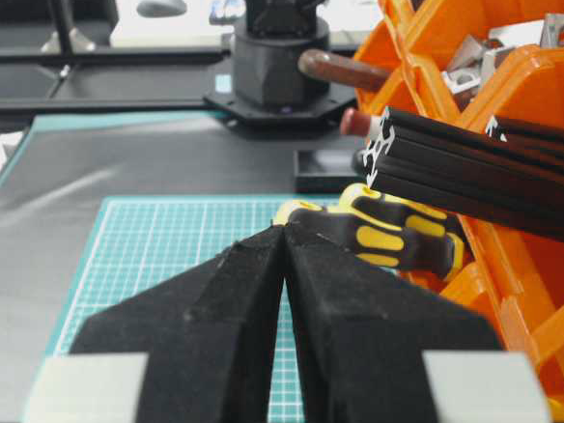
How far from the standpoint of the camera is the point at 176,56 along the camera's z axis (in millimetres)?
812

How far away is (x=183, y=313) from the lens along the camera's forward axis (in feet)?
0.281

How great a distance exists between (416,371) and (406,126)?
0.416ft

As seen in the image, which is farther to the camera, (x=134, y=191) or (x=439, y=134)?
(x=134, y=191)

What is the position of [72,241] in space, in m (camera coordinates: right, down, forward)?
(-0.177, 0.026, 0.530)

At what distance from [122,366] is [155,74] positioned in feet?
2.490

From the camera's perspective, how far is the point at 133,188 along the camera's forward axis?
588 mm

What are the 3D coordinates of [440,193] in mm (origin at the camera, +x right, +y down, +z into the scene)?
(48, -5, 190)

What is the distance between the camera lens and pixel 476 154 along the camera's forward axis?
7.37 inches

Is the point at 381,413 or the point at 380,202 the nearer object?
the point at 381,413

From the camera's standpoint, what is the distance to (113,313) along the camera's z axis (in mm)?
84

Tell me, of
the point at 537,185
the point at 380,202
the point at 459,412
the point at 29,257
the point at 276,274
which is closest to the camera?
the point at 459,412

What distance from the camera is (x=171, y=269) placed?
49.3 centimetres

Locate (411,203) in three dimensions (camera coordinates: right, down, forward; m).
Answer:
(0.068, -0.004, 0.329)

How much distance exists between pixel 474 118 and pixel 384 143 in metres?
0.065

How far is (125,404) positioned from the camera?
0.064 metres

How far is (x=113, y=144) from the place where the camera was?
2.132 feet

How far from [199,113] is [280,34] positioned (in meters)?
0.136

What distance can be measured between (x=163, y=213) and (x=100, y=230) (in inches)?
2.18

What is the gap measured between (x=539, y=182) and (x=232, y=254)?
110mm

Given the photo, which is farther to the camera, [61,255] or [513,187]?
[61,255]

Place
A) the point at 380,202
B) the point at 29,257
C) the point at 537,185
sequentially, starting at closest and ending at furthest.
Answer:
the point at 537,185 < the point at 380,202 < the point at 29,257

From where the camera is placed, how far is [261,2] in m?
0.593
